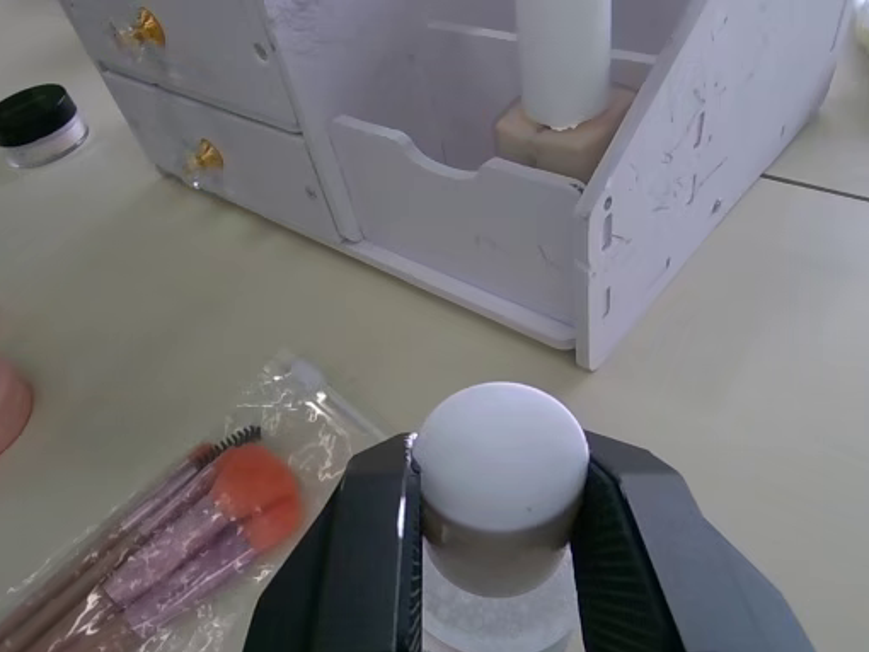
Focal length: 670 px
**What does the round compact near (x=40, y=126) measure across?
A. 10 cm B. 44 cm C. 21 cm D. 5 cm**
D

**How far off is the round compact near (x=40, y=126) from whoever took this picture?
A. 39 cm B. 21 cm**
A

